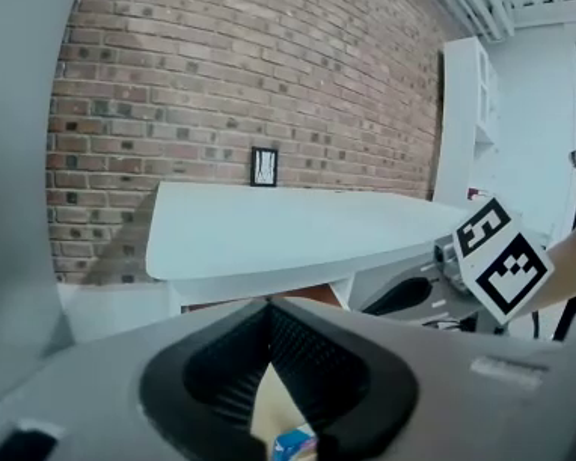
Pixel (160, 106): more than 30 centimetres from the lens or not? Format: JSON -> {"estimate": true}
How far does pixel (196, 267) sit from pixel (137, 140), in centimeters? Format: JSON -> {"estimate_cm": 62.7}
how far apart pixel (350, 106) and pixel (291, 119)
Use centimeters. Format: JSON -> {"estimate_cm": 35.7}
